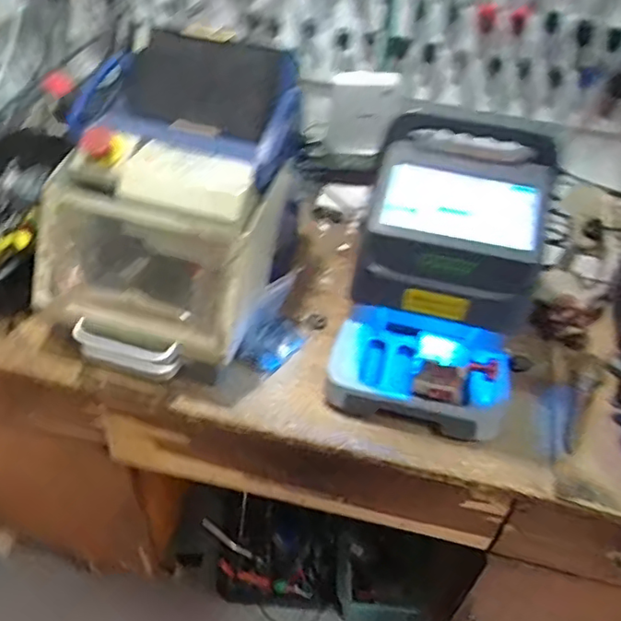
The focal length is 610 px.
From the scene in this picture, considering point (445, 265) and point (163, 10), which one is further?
point (163, 10)

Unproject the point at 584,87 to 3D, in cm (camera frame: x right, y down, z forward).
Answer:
(42.0, -34.1, 93.1)

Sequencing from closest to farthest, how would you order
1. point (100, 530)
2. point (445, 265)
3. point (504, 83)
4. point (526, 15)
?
1. point (445, 265)
2. point (526, 15)
3. point (504, 83)
4. point (100, 530)

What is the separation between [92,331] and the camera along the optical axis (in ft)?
2.427

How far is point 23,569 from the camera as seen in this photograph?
1350mm

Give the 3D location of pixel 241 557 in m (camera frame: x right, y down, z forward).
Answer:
(-0.142, 0.512, 1.258)

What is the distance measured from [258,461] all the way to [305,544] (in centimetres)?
60.5

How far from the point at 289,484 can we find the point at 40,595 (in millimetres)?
847

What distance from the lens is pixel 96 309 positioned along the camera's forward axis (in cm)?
73.6

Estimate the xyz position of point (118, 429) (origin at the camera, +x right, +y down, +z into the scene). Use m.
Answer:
(-0.252, 0.156, 0.797)

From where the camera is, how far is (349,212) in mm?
1022

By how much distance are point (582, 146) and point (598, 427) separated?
20.41 inches

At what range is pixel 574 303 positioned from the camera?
85.4 centimetres

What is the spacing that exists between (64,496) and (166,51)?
2.380ft

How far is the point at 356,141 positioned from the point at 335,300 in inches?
14.77

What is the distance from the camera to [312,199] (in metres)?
1.048

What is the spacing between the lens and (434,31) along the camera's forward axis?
0.969 m

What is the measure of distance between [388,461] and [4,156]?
0.889 metres

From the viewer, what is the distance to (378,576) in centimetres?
126.8

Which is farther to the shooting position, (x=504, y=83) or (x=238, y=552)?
(x=238, y=552)

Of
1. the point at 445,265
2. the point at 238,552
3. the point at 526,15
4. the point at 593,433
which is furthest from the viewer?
the point at 238,552

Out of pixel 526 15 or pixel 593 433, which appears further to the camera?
pixel 526 15

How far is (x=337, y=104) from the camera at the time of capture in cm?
104.3
